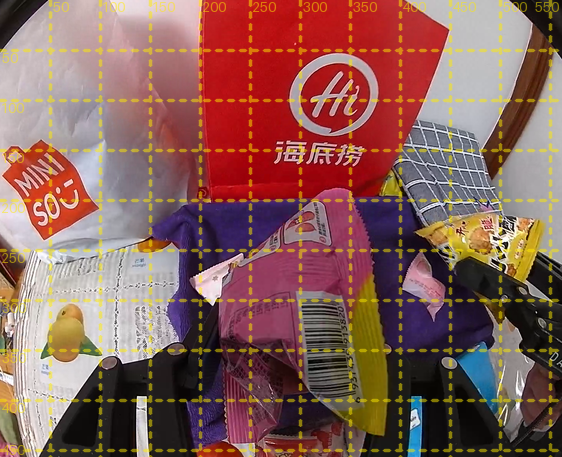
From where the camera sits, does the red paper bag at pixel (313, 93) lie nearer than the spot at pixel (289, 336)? no
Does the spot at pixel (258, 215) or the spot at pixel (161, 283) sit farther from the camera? the spot at pixel (258, 215)
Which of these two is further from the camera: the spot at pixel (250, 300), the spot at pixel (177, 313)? the spot at pixel (177, 313)
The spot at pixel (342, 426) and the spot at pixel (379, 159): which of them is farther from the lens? the spot at pixel (379, 159)
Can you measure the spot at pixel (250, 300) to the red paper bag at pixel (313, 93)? about 17.5cm
